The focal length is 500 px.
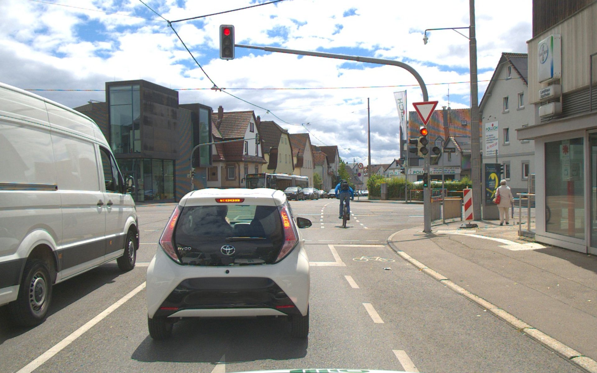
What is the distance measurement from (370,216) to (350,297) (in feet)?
61.6

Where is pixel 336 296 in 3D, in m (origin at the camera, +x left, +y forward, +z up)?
(-0.46, 6.97, -1.50)

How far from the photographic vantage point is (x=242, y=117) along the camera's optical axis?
65226mm

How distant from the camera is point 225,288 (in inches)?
182

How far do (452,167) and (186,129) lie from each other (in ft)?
93.2

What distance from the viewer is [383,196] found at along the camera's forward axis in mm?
48803

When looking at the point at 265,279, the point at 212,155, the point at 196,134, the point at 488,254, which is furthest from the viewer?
the point at 212,155

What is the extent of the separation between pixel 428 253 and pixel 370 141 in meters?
47.5

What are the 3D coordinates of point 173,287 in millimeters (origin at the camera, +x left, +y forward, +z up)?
(1218, 4689, -931)

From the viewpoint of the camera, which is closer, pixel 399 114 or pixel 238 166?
pixel 399 114

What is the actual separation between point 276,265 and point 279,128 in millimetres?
75085

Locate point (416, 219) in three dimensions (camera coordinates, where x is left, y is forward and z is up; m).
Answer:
(-5.46, 24.29, -1.65)

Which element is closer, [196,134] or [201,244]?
[201,244]

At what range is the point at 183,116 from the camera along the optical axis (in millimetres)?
49160

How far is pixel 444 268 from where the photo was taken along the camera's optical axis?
9.31m

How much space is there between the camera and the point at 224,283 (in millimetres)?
4924

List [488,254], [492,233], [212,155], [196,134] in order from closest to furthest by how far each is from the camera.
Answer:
[488,254] → [492,233] → [196,134] → [212,155]

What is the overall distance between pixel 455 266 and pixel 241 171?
5383 centimetres

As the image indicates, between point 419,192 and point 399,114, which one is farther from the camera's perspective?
point 399,114

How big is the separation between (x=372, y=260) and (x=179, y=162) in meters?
40.1

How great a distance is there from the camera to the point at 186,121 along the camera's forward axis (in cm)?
4972

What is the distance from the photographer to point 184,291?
470cm

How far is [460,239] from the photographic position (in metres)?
13.1
